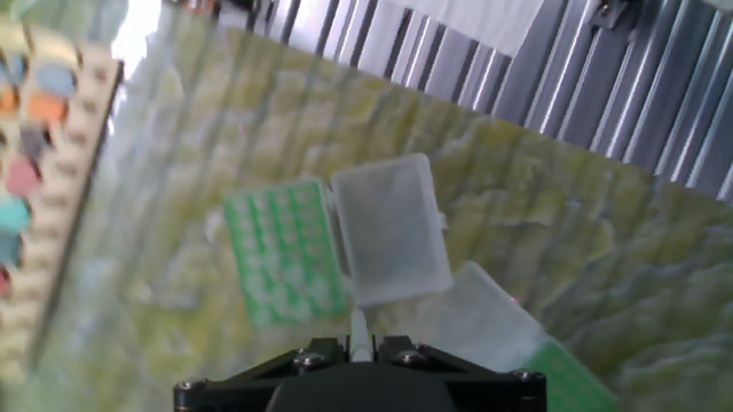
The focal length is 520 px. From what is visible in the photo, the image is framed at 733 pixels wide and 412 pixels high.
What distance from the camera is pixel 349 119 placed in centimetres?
57.8

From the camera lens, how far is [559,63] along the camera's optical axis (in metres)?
0.579

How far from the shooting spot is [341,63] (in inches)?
22.56

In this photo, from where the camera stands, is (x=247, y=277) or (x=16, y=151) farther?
(x=16, y=151)

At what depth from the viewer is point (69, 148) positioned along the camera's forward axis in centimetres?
56.9

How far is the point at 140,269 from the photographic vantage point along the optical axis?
591mm

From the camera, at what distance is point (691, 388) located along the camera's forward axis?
0.611 m

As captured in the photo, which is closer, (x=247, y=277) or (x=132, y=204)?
(x=247, y=277)

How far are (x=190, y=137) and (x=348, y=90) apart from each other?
184 millimetres

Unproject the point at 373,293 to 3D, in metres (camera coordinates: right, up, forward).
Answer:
(0.005, -0.107, 0.595)

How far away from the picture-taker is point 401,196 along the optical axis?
586mm

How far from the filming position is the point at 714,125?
1.927ft

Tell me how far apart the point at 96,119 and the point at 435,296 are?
0.426m

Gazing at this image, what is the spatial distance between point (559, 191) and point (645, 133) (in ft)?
0.382

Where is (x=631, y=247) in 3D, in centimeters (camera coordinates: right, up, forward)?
(29.9, -5.3, 59.4)

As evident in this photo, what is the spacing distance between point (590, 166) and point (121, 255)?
539mm

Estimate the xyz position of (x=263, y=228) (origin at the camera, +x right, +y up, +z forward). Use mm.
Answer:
(-92, -24, 450)

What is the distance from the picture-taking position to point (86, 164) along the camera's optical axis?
57.3cm

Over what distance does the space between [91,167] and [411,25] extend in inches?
15.32

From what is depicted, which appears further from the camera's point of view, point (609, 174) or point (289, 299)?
point (609, 174)

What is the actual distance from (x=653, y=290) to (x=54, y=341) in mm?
692

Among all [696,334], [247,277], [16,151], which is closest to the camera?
[247,277]

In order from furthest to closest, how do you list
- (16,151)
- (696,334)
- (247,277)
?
1. (696,334)
2. (16,151)
3. (247,277)
